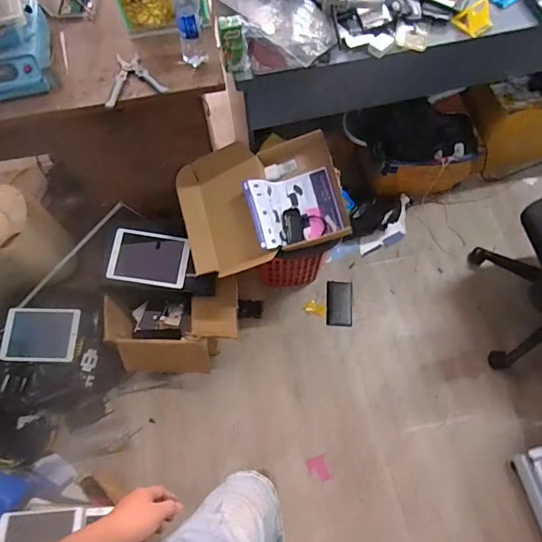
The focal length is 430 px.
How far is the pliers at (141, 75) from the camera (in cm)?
101.0
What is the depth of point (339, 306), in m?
1.557
